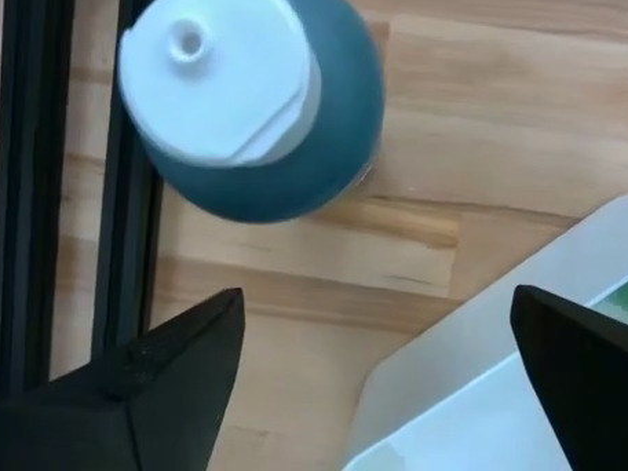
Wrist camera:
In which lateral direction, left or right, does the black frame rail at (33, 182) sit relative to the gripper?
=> left
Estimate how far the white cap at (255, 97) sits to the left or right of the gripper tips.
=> left: 2.1 centimeters
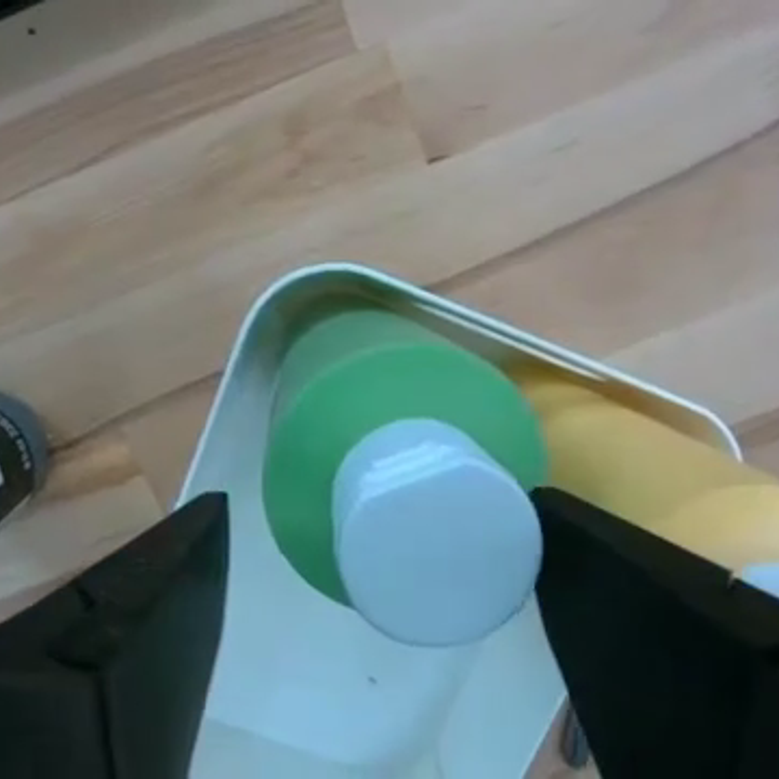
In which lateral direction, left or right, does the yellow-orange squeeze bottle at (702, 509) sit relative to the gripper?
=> right
